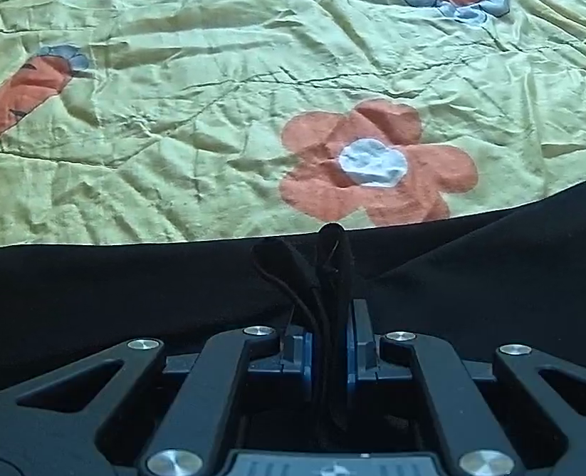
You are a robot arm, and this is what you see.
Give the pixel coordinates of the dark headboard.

No dark headboard in this image

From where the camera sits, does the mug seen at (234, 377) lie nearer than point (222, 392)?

No mug in view

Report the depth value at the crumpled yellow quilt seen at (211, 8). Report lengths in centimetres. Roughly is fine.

34cm

